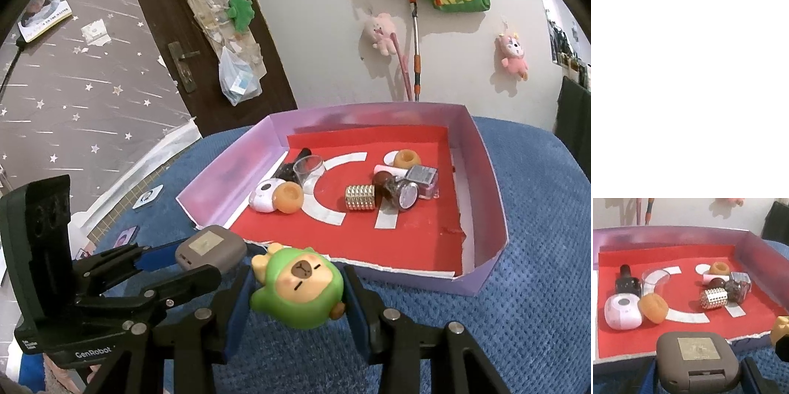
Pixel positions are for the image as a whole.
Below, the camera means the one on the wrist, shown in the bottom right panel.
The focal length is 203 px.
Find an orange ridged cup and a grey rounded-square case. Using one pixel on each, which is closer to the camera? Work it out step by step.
Orange ridged cup: pixel (652, 308), depth ≈ 22.0 cm
Grey rounded-square case: pixel (698, 364), depth ≈ 10.9 cm
Comparison: 10.9 < 22.0
Closer to the camera: grey rounded-square case
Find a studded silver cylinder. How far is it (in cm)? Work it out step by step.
Position in the image: (714, 298)
Opposite edges: (700, 301), (727, 296)
Apparent size = √((727 - 700)² + (301 - 296)²) = 27 px
True size ≈ 3.7 cm
Depth = focal length × true size / apparent size = 203 × 3.7 / 27 = 27.8 cm
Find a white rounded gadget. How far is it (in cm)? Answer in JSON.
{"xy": [622, 311], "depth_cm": 20.9}
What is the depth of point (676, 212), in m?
1.292
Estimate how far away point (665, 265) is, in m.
0.340
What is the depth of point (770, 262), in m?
0.326
